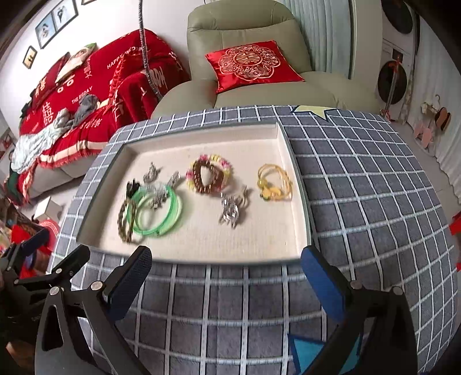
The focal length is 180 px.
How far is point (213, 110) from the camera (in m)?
0.372
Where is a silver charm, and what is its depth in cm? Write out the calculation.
Pixel: (232, 203)
Opposite edges: (222, 205), (243, 207)
Apparent size = √((243 − 222)² + (207 − 205)²) = 21 px
Actual size ≈ 2.6 cm
Distance from the camera = focal length × actual size / apparent size = 180 × 2.6 / 21 = 22.3 cm
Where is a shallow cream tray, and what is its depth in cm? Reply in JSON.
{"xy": [271, 231], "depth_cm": 18.7}
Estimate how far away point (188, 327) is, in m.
0.139
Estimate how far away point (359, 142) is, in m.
0.252
